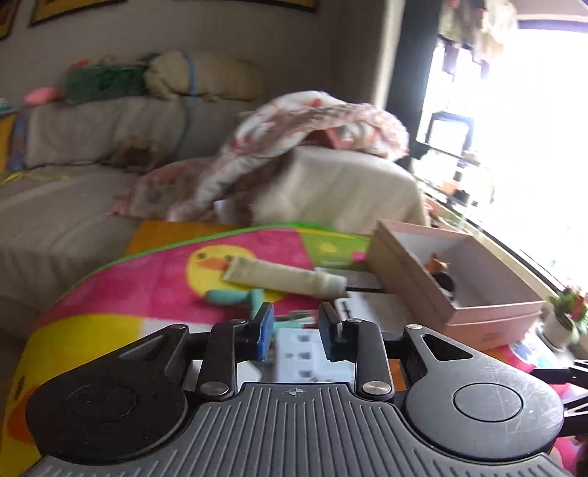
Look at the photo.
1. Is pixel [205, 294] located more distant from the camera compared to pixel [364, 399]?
Yes
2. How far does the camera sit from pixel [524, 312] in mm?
228
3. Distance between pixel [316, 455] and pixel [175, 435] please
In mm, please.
29
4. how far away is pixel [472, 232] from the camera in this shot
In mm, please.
2020
